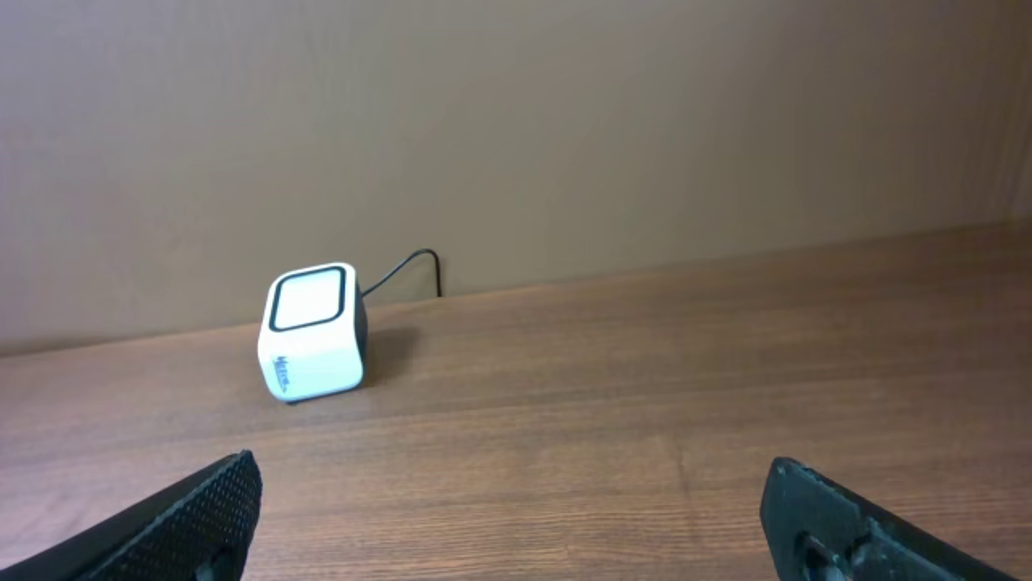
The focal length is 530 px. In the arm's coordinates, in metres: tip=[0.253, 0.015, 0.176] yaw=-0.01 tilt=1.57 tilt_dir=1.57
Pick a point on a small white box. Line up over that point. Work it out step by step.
Small white box: pixel (313, 321)
Where the gripper would land: below the image
Offset right in the image: about -0.211 m
Offset up in the image: about 0.355 m
Image right, in the arm's axes = (cos(yaw), sin(yaw)) = (cos(-0.01), sin(-0.01)) = (1.000, -0.010)
Image up, in the arm's axes = (-sin(yaw), cos(yaw)) = (0.010, 1.000)
Move = offset right * image right + offset up * image up = -0.211 * (1.000, -0.010) + 0.355 * (0.010, 1.000) = (-0.207, 0.357) m
Target = tip + move = (0.253, 0.015) + (-0.207, 0.357) = (0.046, 0.372) m
Length of the move = sqrt((-0.207)^2 + 0.357^2) = 0.413 m
Lined up already (within 0.02 m)? 0.413 >= 0.02, so no
